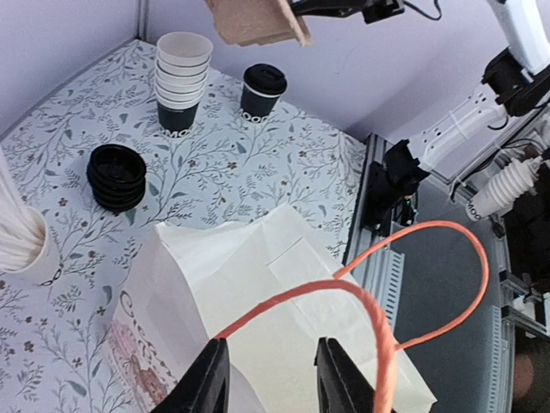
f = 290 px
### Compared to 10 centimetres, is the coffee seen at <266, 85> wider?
No.

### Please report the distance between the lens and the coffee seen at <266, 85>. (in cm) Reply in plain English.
About 52.5 centimetres from the camera.

